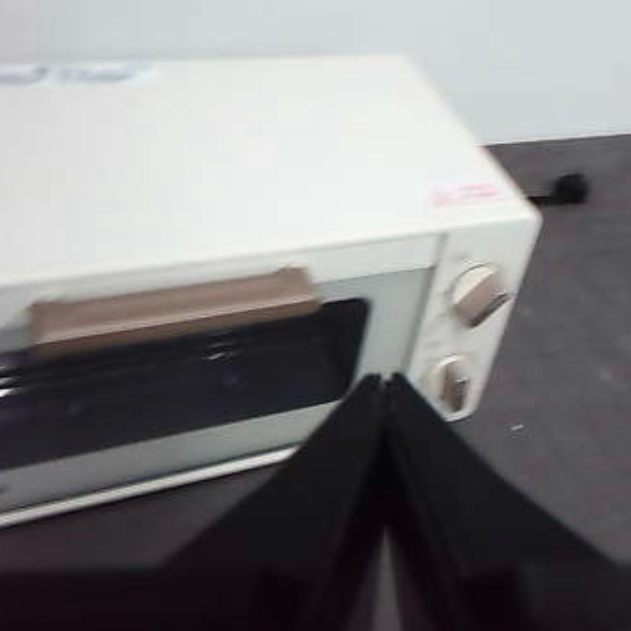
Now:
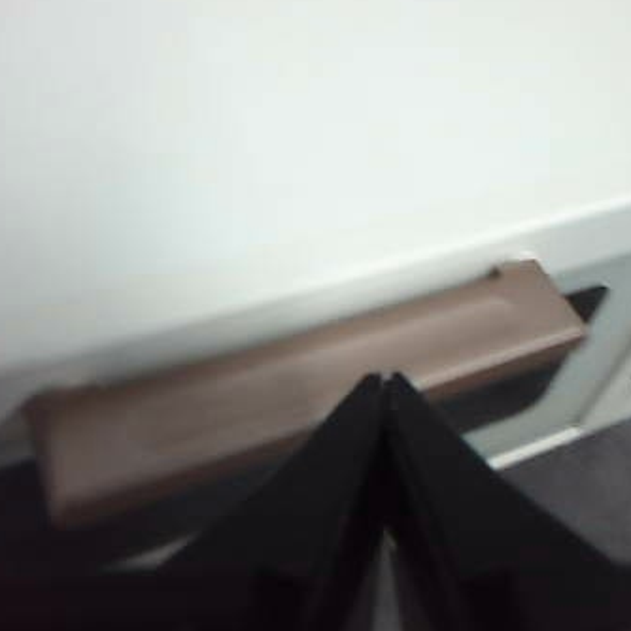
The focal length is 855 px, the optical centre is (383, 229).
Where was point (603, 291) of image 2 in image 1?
[367, 303]
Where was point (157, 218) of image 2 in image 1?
[106, 229]
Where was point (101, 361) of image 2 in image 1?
[70, 284]
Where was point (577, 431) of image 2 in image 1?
hidden
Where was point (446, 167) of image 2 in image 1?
[260, 217]
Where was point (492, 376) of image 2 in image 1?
[268, 316]
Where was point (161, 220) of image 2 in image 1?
[107, 230]
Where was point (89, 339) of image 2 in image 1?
[65, 272]
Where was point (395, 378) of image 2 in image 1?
on the gripper
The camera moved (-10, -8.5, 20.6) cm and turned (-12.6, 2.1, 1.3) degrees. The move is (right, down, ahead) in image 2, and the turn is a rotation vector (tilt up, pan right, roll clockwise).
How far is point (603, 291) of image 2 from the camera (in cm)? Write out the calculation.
Match in image 1: (367, 303)
Lens distortion: small
Corrected for the turn = (367, 303) rotated by (12.6, -2.1, -1.3) degrees = (335, 115)
Shift in x = 335 - 603 = -268 px
Pixels from centre = 335 - 383 = -48 px
Depth = (focal length * move right - pixels from centre * move ahead) / shift = (855 * (-10) - (-48) * 20.6) / (-268) = (-8550 - (-988.8)) / (-268) = -7561.2 / (-268) = 28.2 cm
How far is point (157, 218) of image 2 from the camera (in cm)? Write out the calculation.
Match in image 1: (106, 229)
Lens distortion: small
Corrected for the turn = (106, 229) rotated by (12.6, -2.1, -1.3) degrees = (62, 44)
Shift in y = 44 - 218 = -174 px
Pixels from centre = 44 - 229 = -185 px
Depth = (focal length * move down - pixels from centre * move ahead) / shift = (855 * (-8.5) - (-185) * 20.6) / (-174) = (-7267.5 - (-3811)) / (-174) = -3456.5 / (-174) = 19.9 cm
